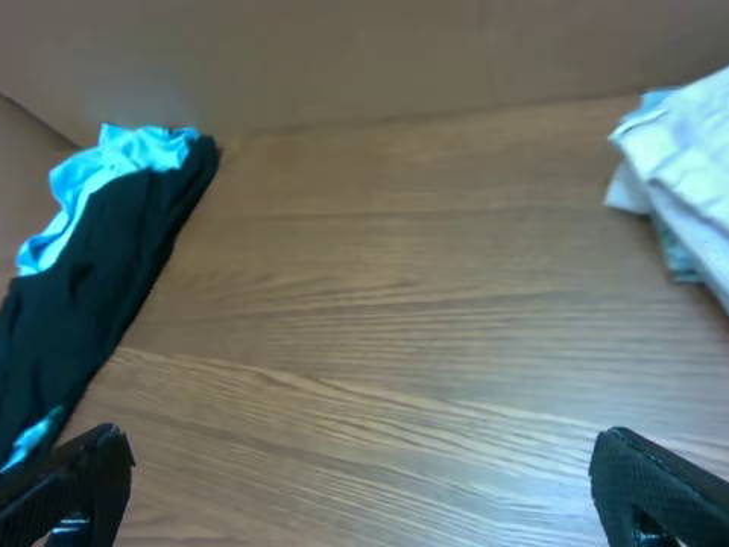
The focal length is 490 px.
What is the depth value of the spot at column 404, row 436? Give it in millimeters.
456 mm.
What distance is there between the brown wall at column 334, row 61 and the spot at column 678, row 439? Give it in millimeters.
533 mm.
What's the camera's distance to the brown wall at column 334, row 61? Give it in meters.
0.609 m.
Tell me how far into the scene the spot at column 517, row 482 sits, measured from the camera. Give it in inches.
15.9 in.
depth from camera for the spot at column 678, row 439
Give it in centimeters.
37.9 cm.
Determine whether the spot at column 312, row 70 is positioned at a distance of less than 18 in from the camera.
No.
